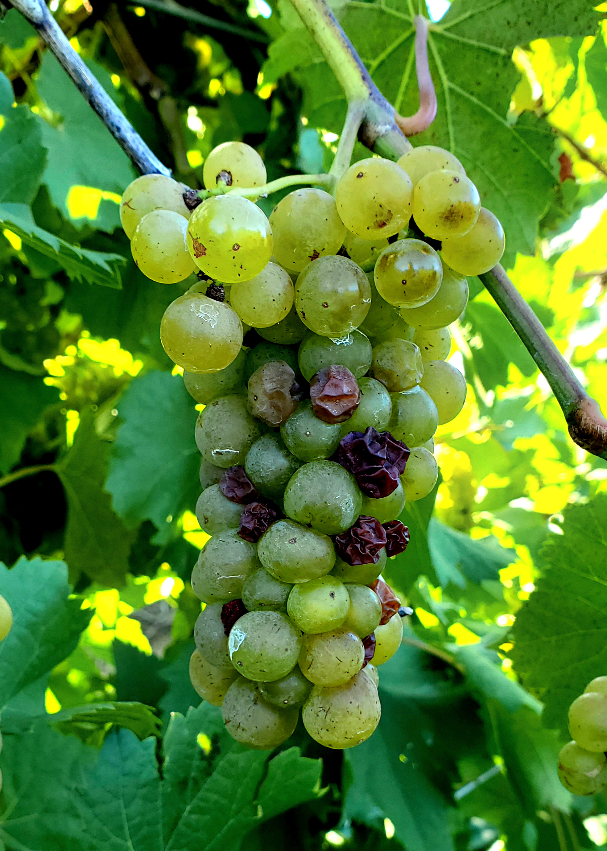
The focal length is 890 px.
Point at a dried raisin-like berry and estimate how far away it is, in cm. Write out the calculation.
Location: (374, 460)
Opposite edges: (346, 434), (398, 486)
Size in the image = √((398 − 346)² + (486 − 434)²) = 74 px
Physical size ≈ 1.4 cm
Depth = focal length × physical size ÷ size in the image = 890 × 1.4 ÷ 74 = 16.8 cm
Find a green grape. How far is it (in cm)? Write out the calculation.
Location: (229, 238)
Opposite edges: (204, 201), (254, 276)
Size in the image = √((254 − 204)² + (276 − 201)²) = 90 px
Physical size ≈ 1.6 cm
Depth = focal length × physical size ÷ size in the image = 890 × 1.6 ÷ 90 = 15.8 cm
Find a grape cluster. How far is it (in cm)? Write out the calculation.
Location: (308, 414)
Opposite edges: (287, 738), (355, 163)
Size in the image = √((355 − 287)² + (738 − 163)²) = 579 px
Physical size ≈ 11.3 cm
Depth = focal length × physical size ÷ size in the image = 890 × 11.3 ÷ 579 = 17.4 cm
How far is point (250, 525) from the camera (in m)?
0.18
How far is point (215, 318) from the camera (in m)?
0.17
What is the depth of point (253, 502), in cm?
18.0
